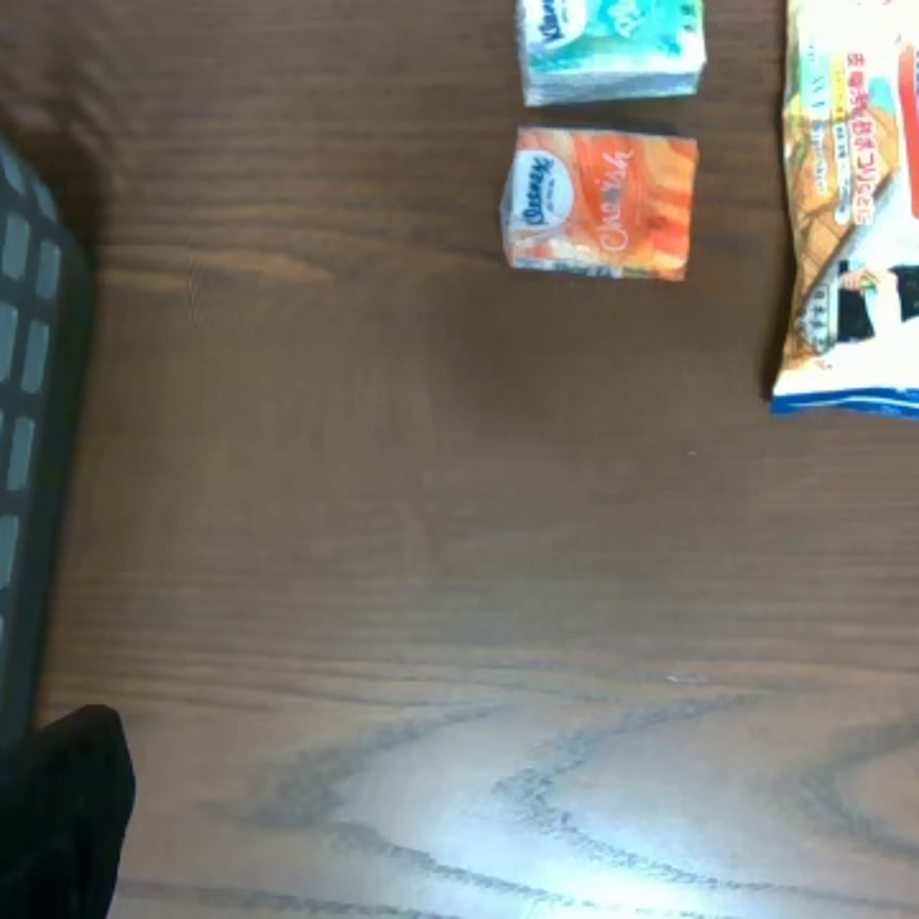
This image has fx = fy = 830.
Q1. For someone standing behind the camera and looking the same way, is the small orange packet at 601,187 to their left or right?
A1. right

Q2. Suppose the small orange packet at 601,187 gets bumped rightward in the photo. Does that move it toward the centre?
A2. no

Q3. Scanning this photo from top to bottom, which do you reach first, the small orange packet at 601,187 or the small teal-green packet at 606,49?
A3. the small teal-green packet

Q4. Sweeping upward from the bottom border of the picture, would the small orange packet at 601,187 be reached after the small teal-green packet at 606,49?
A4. no

